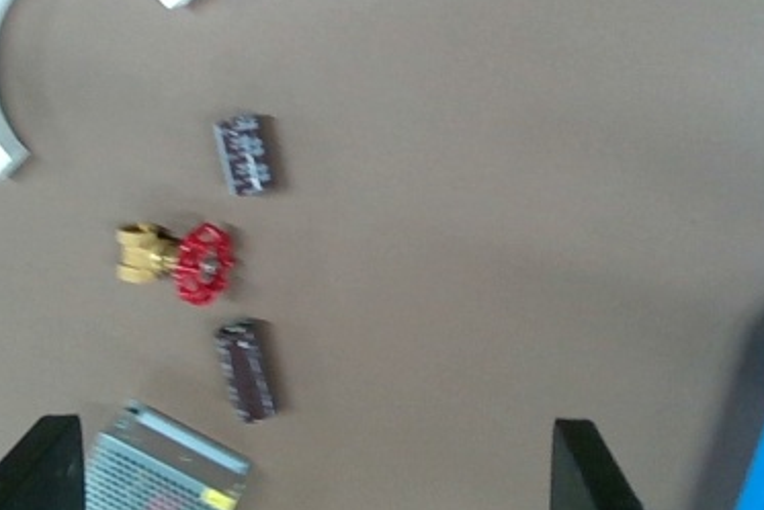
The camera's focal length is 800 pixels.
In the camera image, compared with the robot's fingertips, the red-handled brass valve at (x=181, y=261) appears higher.
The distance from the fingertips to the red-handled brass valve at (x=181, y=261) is 33.6 centimetres.
